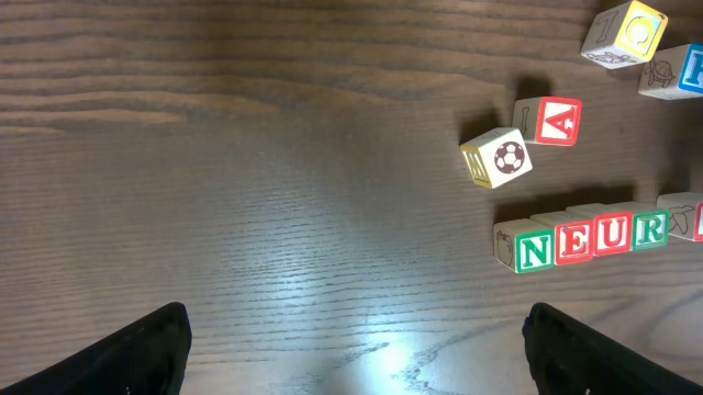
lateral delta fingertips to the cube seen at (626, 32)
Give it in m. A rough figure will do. right 0.18 meters
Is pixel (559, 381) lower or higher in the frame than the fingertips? lower
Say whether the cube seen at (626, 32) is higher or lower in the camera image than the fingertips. higher
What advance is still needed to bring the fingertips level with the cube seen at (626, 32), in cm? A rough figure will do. 18 centimeters
